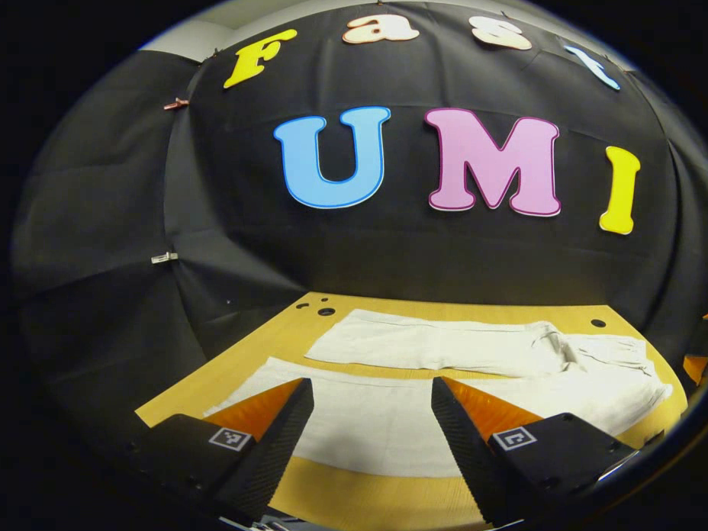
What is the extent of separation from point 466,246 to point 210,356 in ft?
3.343

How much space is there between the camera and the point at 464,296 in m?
0.656

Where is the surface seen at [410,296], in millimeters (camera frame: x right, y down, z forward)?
(171, 106, 717)

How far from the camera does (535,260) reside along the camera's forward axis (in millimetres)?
528

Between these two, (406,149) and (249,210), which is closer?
(406,149)

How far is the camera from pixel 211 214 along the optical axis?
2.493 feet

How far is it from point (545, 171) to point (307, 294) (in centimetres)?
85.7

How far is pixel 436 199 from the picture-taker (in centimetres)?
55.3

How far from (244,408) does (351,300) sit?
679 millimetres

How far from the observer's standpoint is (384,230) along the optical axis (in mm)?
640

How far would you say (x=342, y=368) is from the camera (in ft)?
1.496

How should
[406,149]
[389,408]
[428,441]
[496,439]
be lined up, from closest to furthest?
[496,439] < [428,441] < [389,408] < [406,149]

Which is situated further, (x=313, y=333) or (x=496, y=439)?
(x=313, y=333)

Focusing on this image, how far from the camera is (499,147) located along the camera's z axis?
442 millimetres

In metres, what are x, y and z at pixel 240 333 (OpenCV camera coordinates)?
(-0.444, 0.290, 0.842)

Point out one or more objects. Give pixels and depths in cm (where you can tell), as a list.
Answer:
- wooden table [373,497]
- trousers [481,349]: 44.9 cm

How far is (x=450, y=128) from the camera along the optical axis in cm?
46.3

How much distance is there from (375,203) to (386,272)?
9.07 inches
